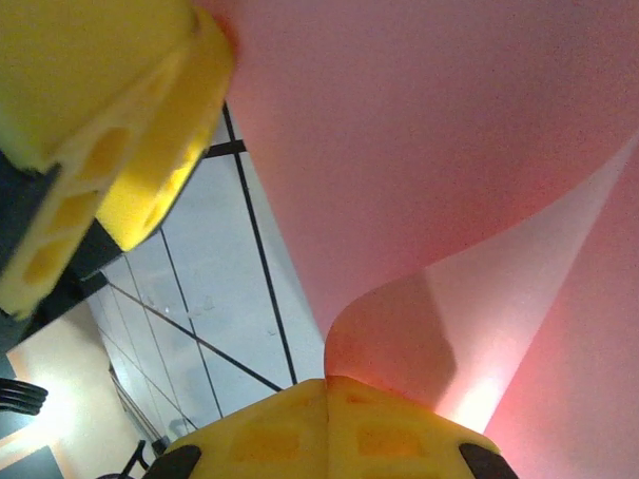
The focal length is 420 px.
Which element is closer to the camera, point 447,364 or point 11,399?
point 447,364

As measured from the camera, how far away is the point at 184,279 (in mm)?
221

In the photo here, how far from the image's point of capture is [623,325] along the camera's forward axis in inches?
2.55

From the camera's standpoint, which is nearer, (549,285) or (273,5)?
(549,285)

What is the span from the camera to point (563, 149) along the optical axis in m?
0.06

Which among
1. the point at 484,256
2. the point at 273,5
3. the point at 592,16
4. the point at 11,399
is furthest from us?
the point at 11,399

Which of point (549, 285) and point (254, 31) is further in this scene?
point (254, 31)

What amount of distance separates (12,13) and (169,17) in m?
0.02

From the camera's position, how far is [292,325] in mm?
147

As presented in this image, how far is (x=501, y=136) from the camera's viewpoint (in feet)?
0.23

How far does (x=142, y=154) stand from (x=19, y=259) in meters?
0.04

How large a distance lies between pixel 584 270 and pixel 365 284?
5.3cm

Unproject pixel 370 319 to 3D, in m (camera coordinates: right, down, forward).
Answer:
(0.012, 0.019, 0.098)

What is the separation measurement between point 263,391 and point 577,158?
0.16 metres

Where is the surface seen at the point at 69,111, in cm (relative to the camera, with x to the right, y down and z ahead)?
(-3.4, -1.7, 5.6)

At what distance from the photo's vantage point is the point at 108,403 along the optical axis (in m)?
0.66

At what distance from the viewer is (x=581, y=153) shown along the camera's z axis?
0.203 feet

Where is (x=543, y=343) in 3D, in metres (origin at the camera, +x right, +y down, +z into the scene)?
(0.041, 0.019, 0.076)

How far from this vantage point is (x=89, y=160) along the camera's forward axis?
0.216 ft

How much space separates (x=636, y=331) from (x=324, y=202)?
0.235 ft

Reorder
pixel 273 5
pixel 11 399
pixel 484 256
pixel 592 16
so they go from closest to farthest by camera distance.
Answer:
pixel 592 16 → pixel 484 256 → pixel 273 5 → pixel 11 399

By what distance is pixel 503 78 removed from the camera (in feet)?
0.22

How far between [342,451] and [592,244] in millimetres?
50
